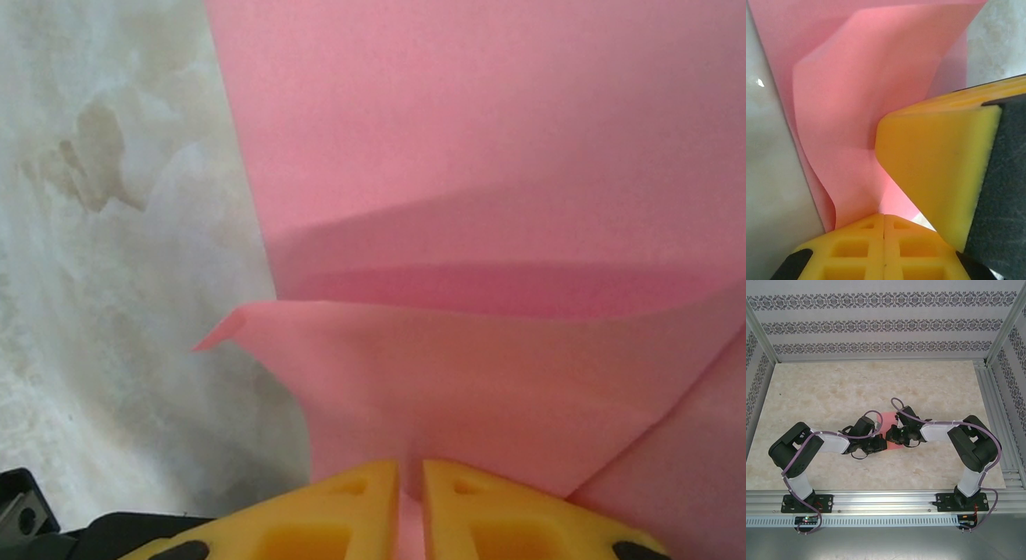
Q1. Left or right: where is the brownish vein at <98, 154> relative to the jaws?
A1. left

Q2. Approach-axis distance from fingertips to the brownish vein at <98, 154>, please.
A2. 72mm

